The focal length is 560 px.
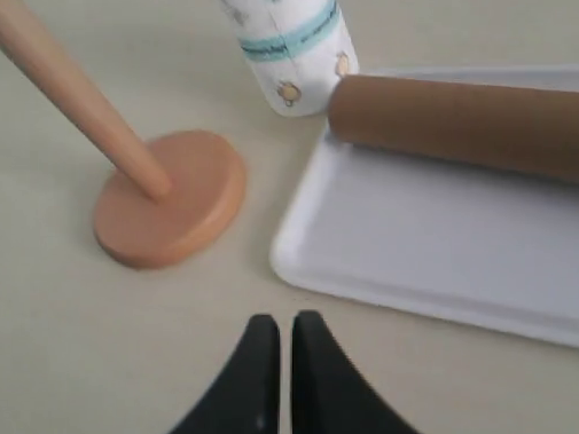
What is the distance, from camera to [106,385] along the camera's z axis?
36.4 cm

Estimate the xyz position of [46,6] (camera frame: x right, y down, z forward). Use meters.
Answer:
(-0.346, -0.301, 0.803)

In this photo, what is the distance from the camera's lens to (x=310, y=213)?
38.7 cm

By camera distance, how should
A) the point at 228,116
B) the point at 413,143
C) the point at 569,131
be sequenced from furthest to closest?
1. the point at 228,116
2. the point at 413,143
3. the point at 569,131

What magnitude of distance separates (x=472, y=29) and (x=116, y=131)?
28.9cm

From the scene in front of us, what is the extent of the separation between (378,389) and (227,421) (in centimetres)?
24.2

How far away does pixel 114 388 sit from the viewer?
36.0 cm

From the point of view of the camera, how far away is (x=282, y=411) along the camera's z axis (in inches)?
12.35

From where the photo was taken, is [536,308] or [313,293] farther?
[313,293]

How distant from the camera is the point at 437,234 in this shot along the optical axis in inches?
13.65

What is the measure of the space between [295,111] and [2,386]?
28.7 cm

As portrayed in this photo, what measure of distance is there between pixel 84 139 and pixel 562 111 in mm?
426

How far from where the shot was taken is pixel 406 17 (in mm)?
492

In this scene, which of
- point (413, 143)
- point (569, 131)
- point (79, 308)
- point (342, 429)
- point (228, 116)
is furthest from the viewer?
point (228, 116)

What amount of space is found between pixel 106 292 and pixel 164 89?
0.761 feet

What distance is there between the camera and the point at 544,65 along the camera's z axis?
1.311 feet

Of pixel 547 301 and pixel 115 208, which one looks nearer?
pixel 547 301

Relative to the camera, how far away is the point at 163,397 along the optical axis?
34.4cm

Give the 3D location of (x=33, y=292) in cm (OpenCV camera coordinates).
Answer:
(-19.8, 5.9, 44.2)

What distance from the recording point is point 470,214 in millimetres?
347

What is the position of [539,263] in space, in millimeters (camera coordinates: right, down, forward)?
(137, 26, 314)

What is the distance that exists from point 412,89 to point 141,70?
345 mm

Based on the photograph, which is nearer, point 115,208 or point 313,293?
point 313,293
